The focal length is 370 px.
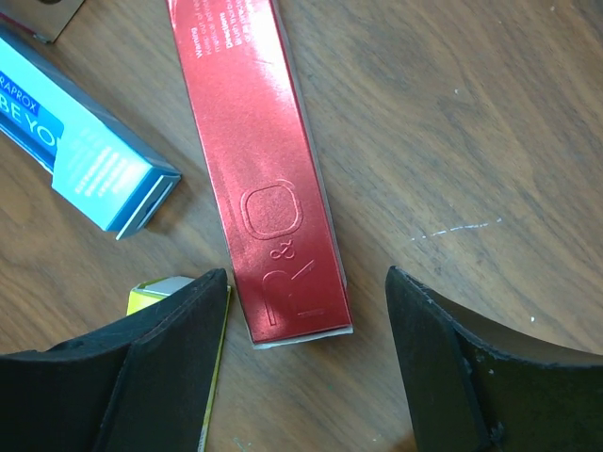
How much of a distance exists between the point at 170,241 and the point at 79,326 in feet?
0.229

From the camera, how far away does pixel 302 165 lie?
13.7 centimetres

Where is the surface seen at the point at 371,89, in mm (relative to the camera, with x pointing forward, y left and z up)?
(182, -31, 70)

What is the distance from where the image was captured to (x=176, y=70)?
18.8 cm

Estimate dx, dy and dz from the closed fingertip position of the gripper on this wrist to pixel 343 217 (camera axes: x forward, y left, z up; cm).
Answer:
(3.7, -1.9, 2.5)

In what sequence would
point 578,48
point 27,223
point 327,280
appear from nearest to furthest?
point 327,280, point 578,48, point 27,223

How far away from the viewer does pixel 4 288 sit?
0.200 metres

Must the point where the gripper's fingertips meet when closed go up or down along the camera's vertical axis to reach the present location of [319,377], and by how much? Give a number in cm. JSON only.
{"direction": "down", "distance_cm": 5.8}

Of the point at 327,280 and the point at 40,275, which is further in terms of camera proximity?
the point at 40,275

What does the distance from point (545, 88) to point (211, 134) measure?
15.9 cm

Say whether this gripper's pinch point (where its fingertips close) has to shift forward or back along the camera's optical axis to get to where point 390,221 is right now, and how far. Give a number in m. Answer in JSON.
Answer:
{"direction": "forward", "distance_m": 0.036}

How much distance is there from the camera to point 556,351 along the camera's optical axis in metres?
0.068

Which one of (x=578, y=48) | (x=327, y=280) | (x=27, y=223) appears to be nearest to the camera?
(x=327, y=280)

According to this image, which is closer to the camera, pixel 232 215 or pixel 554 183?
pixel 232 215

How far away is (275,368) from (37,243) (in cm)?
14.5

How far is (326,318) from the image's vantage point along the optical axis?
0.466 feet

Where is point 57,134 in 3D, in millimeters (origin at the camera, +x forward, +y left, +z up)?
(166, 114, 44)

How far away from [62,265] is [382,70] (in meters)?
0.195

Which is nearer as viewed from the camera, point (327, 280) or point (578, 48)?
point (327, 280)

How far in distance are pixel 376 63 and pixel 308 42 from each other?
0.035m

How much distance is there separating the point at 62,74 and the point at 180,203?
88 mm

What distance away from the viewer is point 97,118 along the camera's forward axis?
6.25 inches

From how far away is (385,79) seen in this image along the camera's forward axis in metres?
0.182

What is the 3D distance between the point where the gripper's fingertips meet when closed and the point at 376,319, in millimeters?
59

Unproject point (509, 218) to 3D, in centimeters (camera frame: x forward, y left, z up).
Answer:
(18.1, -9.9, 0.6)

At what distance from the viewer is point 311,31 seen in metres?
0.183

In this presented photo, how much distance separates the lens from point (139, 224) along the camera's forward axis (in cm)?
18.1
